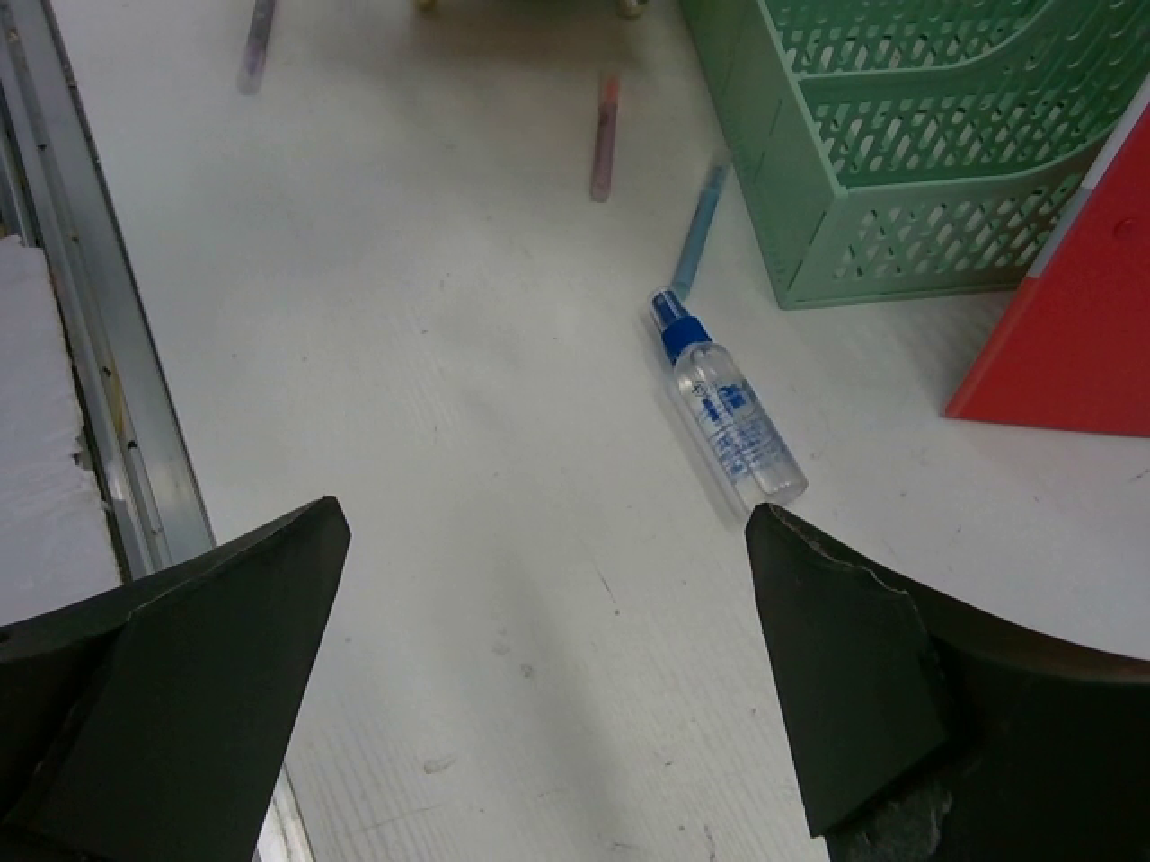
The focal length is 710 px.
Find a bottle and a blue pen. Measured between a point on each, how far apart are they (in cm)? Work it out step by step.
Bottle: at (725, 413), depth ≈ 34.7 cm
Blue pen: at (708, 198), depth ≈ 43.2 cm
Difference across the image ≈ 13.7 cm
Depth difference = 43.2 - 34.7 = 8.5 cm
Total distance = sqrt(difference across the image^2 + depth difference^2) = sqrt(13.7^2 + 8.5^2) = 16.1 cm
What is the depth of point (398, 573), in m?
0.328
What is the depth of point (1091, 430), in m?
0.367
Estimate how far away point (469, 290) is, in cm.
40.3
